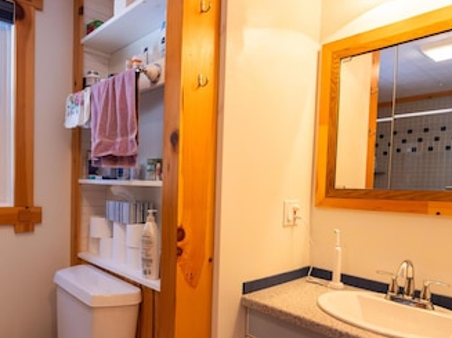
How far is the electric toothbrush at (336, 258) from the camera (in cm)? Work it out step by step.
Edges: (336, 228), (336, 288)
True size parallel to the image plane ≈ 26.4 cm
Size in pixels = 288 − 228 = 60 px
Focal length ≈ 330 px
Depth = focal length × true size / size in pixels = 330 × 26.4 / 60 = 145.2 cm
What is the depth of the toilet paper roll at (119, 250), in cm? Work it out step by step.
Edges: (118, 238), (118, 262)
True size parallel to the image plane ≈ 11.8 cm
Size in pixels = 262 − 238 = 24 px
Depth = focal length × true size / size in pixels = 330 × 11.8 / 24 = 162.3 cm
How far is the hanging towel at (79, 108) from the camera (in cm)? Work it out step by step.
Edges: (83, 88), (83, 128)
True size parallel to the image plane ≈ 19.9 cm
Size in pixels = 128 − 88 = 40 px
Depth = focal length × true size / size in pixels = 330 × 19.9 / 40 = 164.2 cm
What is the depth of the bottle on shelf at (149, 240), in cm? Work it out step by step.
Edges: (150, 209), (149, 279)
True size parallel to the image plane ≈ 28.5 cm
Size in pixels = √((150 − 149)² + (279 − 209)²) = 70 px
Depth = focal length × true size / size in pixels = 330 × 28.5 / 70 = 134.4 cm
